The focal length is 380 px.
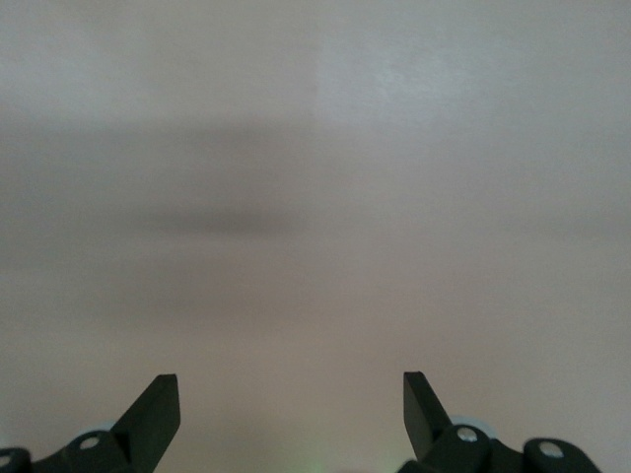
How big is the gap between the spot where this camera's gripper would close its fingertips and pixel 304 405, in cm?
51.4

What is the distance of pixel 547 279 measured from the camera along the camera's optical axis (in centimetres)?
55.3

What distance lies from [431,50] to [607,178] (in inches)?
11.57

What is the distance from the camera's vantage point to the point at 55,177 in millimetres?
512

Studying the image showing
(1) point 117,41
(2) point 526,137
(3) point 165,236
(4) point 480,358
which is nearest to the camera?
(1) point 117,41

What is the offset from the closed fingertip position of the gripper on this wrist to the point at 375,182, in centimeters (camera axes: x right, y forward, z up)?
(8.7, 34.6, 13.4)

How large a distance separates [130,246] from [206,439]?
1.198 feet

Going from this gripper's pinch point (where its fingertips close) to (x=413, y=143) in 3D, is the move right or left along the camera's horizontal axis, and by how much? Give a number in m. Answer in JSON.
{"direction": "right", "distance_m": 0.135}

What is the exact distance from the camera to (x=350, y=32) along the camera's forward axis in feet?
1.481

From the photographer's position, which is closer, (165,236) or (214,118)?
(214,118)

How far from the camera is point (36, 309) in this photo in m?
0.575

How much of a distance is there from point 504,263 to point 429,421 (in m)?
0.492

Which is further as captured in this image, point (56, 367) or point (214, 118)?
point (56, 367)

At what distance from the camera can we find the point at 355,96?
475 millimetres

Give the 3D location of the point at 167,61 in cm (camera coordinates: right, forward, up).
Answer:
(-18.5, 46.5, 21.7)

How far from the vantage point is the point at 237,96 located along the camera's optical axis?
18.77 inches

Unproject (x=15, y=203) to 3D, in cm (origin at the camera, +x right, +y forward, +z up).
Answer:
(-41.8, 52.2, 4.8)

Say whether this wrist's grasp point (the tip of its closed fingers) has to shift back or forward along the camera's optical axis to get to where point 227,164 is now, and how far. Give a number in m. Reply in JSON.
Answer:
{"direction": "forward", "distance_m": 0.341}

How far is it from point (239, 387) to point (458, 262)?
0.399 metres

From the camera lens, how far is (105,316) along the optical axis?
0.580 metres

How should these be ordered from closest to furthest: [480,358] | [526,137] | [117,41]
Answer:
1. [117,41]
2. [526,137]
3. [480,358]

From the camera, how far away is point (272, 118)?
1.592 feet

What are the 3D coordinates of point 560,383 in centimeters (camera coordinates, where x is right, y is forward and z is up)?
(39.3, 61.3, -23.7)

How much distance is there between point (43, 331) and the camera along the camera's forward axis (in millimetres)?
587

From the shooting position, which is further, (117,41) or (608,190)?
(608,190)

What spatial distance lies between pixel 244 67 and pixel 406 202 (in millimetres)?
271

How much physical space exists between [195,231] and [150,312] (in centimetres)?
15.5
